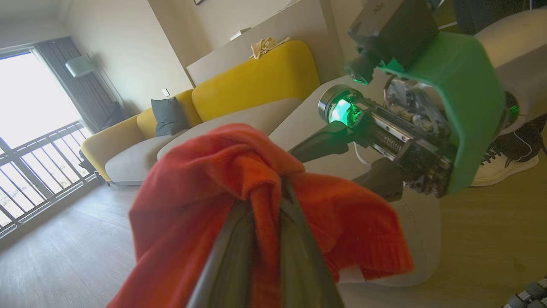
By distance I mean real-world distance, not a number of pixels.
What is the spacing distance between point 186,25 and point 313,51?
1415 mm

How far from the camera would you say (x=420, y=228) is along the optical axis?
1.262 ft

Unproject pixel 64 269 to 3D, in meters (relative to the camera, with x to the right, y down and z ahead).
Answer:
(-1.309, 0.772, 1.247)

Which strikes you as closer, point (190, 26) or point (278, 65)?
point (278, 65)

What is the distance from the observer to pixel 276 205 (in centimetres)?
8.1

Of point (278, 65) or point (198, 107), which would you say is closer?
point (278, 65)

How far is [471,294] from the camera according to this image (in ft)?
1.452

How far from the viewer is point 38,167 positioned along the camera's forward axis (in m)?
2.447

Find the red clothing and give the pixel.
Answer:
[192, 192]

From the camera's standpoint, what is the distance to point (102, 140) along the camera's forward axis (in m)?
2.265

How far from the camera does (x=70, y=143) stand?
106.50 inches

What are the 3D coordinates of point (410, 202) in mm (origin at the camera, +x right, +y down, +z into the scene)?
(252, 99, 377)

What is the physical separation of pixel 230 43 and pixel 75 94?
2441mm

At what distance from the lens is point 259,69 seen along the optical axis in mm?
1375

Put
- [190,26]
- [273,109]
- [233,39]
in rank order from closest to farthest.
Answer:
[273,109] → [233,39] → [190,26]

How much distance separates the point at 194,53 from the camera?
7.097 ft

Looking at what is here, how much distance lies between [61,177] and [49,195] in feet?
0.814

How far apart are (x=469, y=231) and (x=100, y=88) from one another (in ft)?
12.657
